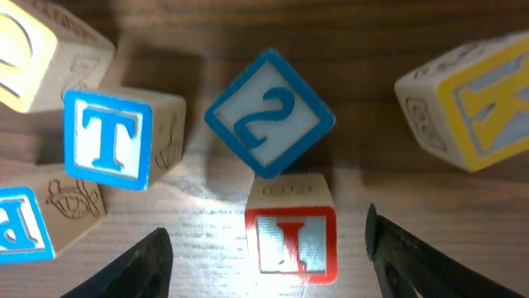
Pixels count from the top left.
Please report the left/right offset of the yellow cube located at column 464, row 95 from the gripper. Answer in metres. right: 0.06m
